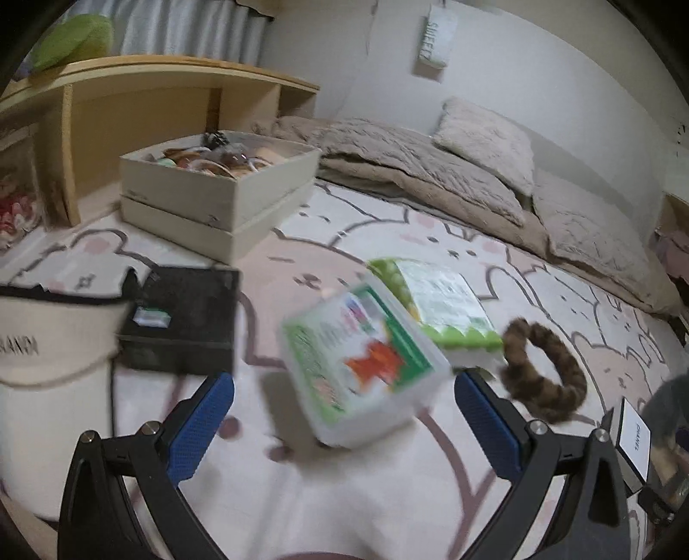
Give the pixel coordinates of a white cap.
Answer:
(43, 345)

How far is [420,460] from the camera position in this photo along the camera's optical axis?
0.176 m

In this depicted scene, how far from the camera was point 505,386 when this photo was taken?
0.808ft

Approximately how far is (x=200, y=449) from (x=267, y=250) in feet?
1.075

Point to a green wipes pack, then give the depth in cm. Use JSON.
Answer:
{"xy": [435, 302], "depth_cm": 26.0}

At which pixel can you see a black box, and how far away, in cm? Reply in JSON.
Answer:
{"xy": [185, 319], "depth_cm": 18.4}

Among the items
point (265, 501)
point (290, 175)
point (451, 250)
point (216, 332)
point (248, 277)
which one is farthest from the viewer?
point (451, 250)

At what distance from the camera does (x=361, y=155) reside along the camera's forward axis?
24.84 inches

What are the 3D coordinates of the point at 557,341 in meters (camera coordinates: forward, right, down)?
(0.283, 0.306, 0.064)

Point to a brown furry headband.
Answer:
(543,371)

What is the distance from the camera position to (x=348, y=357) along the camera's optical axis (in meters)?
0.160

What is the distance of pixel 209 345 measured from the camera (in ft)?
0.574

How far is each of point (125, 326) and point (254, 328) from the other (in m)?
0.129

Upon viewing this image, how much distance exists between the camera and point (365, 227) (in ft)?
1.617

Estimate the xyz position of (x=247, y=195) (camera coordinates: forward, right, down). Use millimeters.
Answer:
(298, -118, -125)

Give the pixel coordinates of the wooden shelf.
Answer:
(129, 99)

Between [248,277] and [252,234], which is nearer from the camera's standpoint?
[248,277]

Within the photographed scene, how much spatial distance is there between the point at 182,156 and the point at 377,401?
45.6 cm

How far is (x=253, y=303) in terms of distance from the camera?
282 millimetres

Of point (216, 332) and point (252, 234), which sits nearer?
point (216, 332)

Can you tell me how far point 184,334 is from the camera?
0.173 meters

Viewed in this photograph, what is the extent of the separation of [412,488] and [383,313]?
0.444ft
